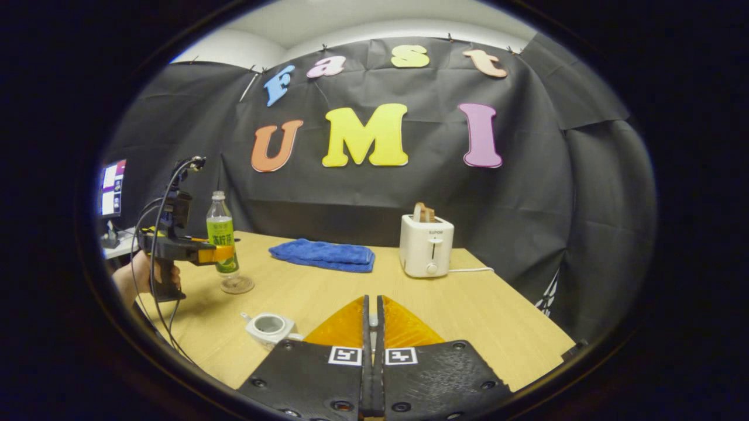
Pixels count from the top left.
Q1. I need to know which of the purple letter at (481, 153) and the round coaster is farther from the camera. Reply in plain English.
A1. Between the purple letter at (481, 153) and the round coaster, the greater distance from the camera belongs to the purple letter.

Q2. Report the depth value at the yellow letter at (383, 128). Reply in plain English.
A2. The distance from the camera to the yellow letter at (383, 128) comes out to 69 centimetres.

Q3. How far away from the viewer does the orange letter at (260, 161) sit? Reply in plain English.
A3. The distance from the camera to the orange letter at (260, 161) comes out to 82 centimetres.

